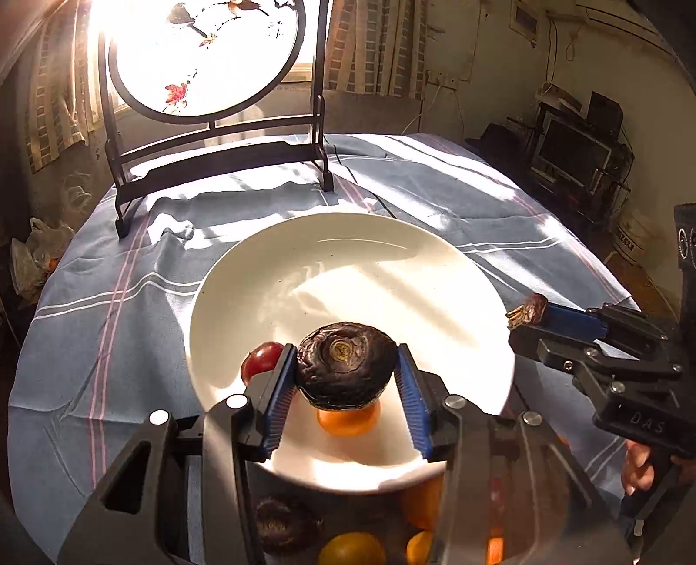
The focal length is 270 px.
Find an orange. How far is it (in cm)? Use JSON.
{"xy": [346, 422], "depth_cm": 13.8}
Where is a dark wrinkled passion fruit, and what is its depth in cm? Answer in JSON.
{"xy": [346, 361], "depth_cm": 11.3}
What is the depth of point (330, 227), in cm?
27.7
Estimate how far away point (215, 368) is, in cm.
16.4
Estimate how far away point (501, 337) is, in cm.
18.5
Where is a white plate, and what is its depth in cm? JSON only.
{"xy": [305, 273], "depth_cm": 25.2}
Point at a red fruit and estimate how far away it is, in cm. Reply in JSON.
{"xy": [262, 360], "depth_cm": 14.5}
